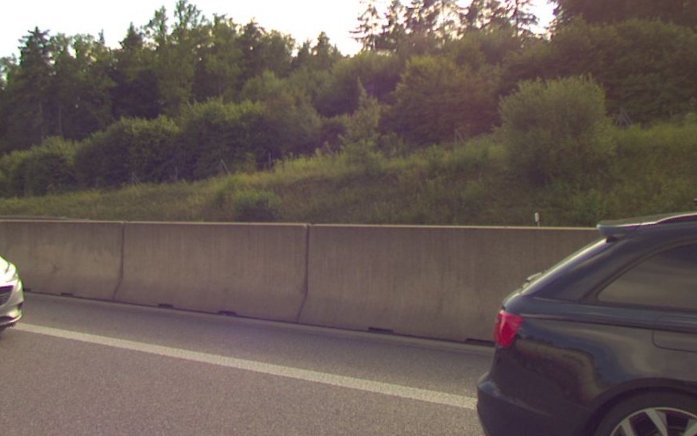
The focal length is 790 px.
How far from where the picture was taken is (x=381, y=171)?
3667cm

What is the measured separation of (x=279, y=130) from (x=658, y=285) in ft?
155

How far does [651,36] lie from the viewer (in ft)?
130

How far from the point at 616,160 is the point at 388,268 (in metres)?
24.1

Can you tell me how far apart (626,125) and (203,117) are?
27195 millimetres

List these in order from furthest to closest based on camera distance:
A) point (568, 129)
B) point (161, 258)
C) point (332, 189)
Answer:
point (332, 189)
point (568, 129)
point (161, 258)

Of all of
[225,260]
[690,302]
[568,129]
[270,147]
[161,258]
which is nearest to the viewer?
[690,302]

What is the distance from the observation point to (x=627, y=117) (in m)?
37.9

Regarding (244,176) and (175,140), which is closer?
(244,176)

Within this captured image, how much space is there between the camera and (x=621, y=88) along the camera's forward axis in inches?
1499

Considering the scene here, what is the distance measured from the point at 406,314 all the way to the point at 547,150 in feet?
74.6

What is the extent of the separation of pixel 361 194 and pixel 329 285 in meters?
26.6

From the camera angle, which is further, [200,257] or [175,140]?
[175,140]

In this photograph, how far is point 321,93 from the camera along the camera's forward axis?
68880mm

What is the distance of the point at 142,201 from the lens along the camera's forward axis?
44422 mm

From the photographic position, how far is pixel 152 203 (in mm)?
43636

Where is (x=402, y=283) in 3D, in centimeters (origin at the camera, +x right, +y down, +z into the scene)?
(58, 70, 882)

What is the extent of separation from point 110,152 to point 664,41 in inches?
1421

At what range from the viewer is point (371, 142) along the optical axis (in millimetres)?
37400

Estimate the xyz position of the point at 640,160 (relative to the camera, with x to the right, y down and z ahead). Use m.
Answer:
(10.73, -2.11, 30.77)

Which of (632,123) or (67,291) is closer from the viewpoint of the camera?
(67,291)

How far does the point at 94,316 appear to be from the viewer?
10.1 metres

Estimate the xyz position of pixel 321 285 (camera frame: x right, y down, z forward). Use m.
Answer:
(-0.34, 0.78, 9.46)
